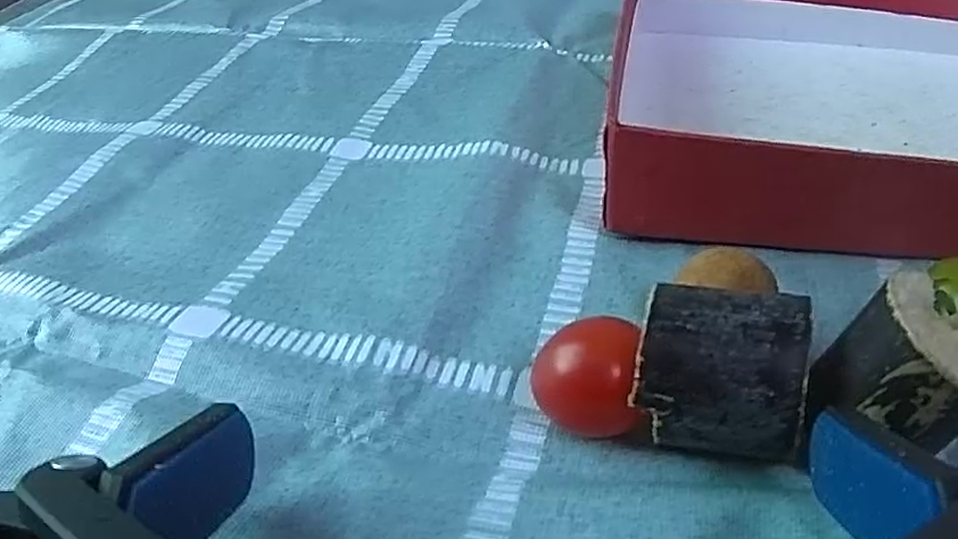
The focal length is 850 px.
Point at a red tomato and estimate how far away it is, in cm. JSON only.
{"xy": [586, 361], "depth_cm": 17.1}
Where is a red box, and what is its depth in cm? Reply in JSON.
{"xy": [787, 109], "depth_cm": 31.7}
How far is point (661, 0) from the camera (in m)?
0.385
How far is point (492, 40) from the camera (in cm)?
38.5
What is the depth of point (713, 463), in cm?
16.5
